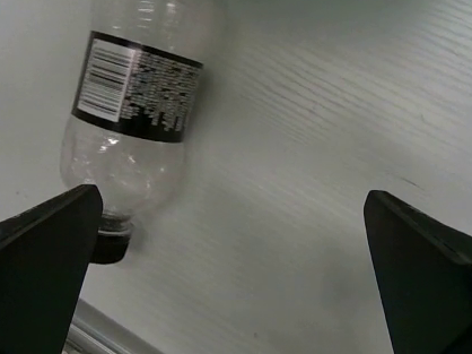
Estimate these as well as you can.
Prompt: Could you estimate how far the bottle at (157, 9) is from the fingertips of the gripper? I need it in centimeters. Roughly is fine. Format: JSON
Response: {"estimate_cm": 10}

